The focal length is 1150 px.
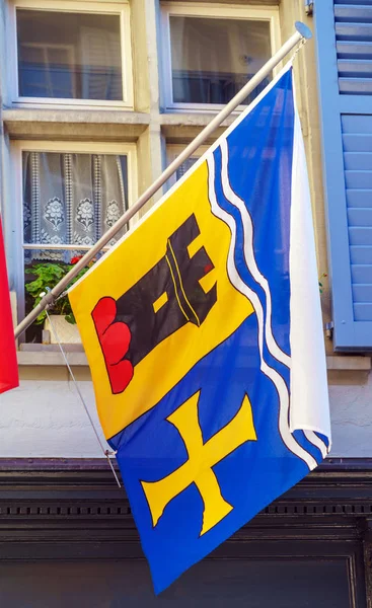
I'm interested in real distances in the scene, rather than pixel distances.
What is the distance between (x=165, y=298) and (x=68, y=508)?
4.66 feet

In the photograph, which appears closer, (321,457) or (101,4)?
(321,457)

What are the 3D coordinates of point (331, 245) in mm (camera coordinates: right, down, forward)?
(824, -329, 6480)

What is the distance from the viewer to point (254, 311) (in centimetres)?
507

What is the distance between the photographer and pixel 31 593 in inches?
237

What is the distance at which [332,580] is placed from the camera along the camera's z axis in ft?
20.6

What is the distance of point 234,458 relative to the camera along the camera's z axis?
498 cm

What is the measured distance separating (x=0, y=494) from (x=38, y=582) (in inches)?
20.5

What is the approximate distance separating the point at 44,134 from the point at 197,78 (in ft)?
3.54

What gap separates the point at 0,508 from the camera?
237 inches

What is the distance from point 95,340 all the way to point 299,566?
1837mm

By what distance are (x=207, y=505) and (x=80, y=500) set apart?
49.1 inches

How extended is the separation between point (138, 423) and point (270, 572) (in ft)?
4.82

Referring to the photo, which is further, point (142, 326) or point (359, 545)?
point (359, 545)

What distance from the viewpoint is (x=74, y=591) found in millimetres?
6074

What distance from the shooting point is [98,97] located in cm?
714

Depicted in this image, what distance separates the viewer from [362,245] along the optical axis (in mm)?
6500

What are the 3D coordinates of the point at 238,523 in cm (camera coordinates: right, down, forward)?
(22, 93, 488)

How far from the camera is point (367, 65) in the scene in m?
6.85

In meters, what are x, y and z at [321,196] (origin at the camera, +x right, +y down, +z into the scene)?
(0.79, -0.63, 6.68)

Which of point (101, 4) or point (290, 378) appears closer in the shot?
point (290, 378)
